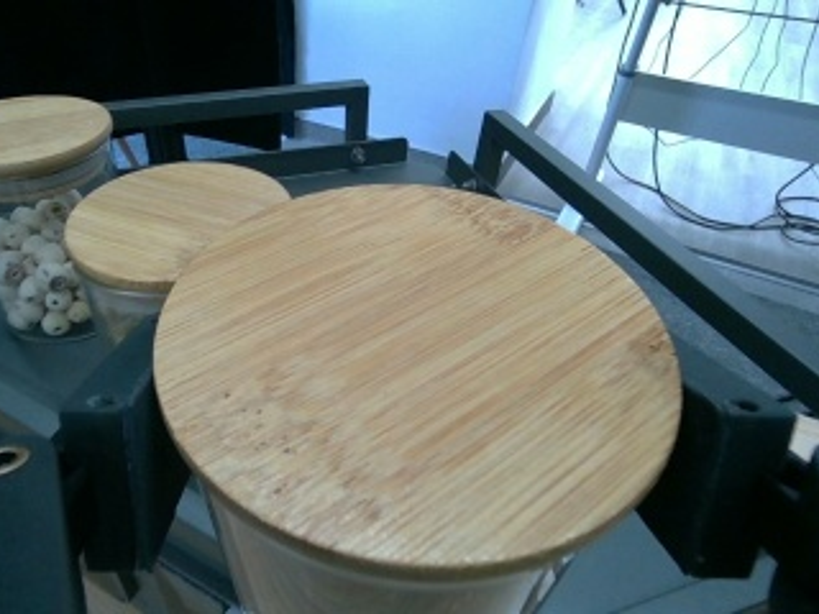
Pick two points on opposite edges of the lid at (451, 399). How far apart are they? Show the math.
Real size ≈ 6.4 cm
Edge pixels: (159, 399), (679, 399)
Size in the image = 679 - 159 = 520 px
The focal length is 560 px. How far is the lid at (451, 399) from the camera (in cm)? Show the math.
Distance from the camera = focal length · real size / size in the image = 560 · 6.4 / 520 = 6.9 cm
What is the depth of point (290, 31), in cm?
157.8
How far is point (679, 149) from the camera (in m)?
1.99
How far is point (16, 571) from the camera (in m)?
0.05
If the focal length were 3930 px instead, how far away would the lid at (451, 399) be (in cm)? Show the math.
Distance from the camera = focal length · real size / size in the image = 3930 · 6.4 / 520 = 48.4 cm
